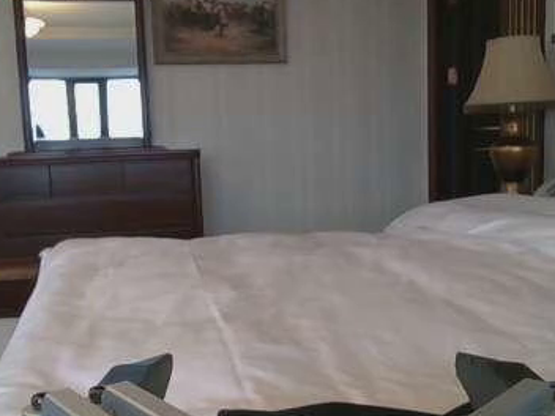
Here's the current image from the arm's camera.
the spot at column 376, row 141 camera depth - 405 centimeters
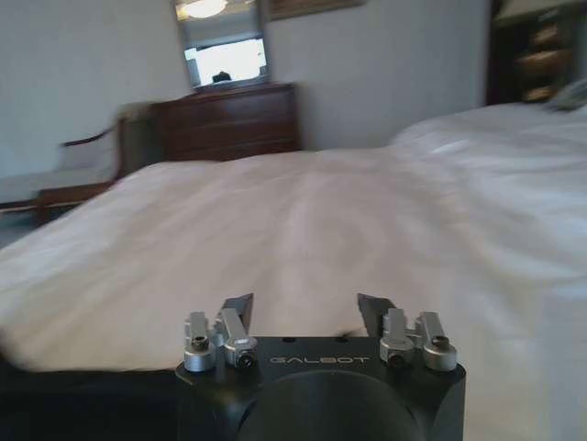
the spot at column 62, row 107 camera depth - 338 centimeters
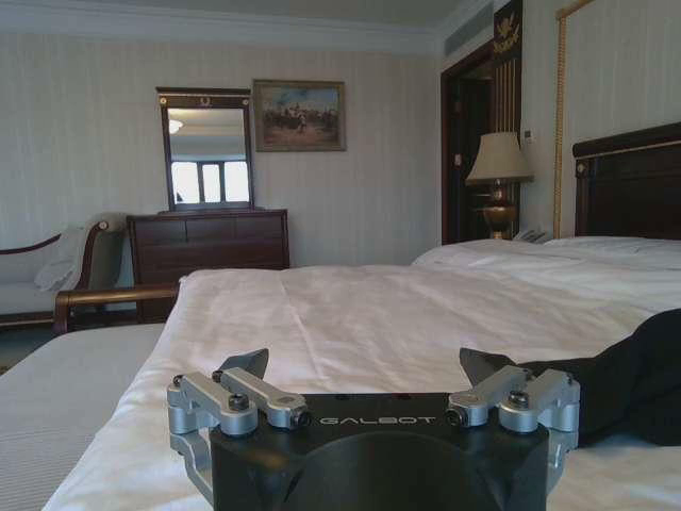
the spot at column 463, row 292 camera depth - 117 centimeters
